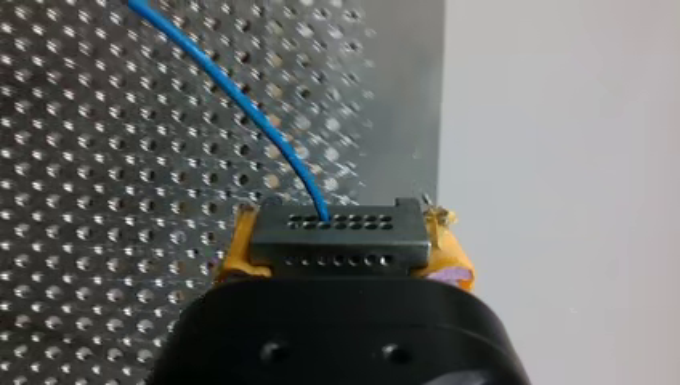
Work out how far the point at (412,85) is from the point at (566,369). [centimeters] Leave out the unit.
22.8
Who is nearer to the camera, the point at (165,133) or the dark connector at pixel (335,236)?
dark connector at pixel (335,236)
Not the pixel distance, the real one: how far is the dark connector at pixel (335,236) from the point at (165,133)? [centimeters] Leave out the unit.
24.3
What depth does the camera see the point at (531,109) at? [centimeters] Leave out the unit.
33.3
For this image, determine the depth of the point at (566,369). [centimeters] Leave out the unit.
34.3
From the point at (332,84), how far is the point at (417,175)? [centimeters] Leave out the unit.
8.4
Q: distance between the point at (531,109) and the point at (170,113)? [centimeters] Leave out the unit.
24.4
